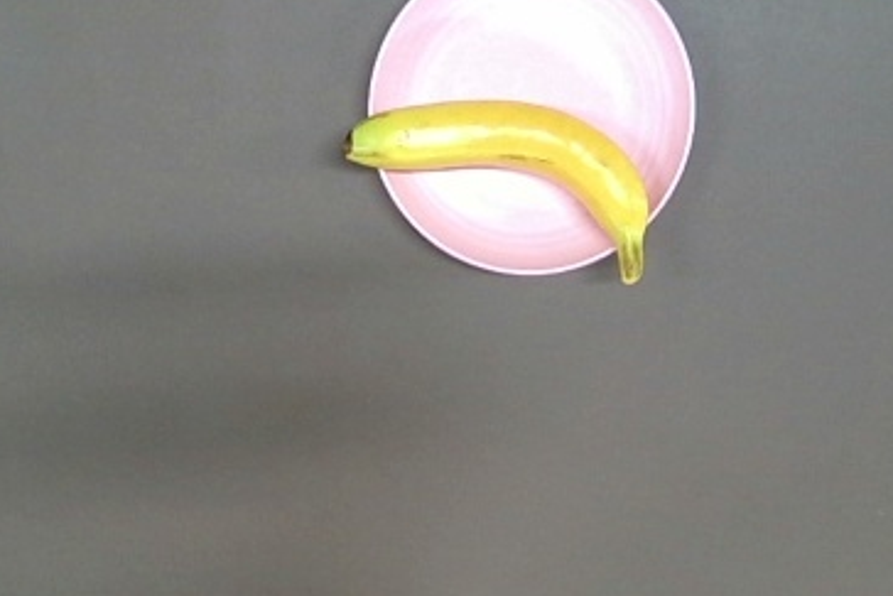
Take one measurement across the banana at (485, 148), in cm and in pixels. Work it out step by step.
Actual span ≈ 16.3 cm
Edges: (395, 108), (646, 220)
Span in the image = √((646 − 395)² + (220 − 108)²) = 275 px
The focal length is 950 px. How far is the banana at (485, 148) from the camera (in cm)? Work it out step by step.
Depth = focal length × actual span / span in the image = 950 × 16.3 / 275 = 56.3 cm
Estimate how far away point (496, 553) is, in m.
0.656
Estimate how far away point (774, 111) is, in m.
0.600
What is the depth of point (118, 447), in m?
0.637
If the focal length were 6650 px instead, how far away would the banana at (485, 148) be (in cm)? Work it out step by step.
Depth = focal length × actual span / span in the image = 6650 × 16.3 / 275 = 394.2 cm
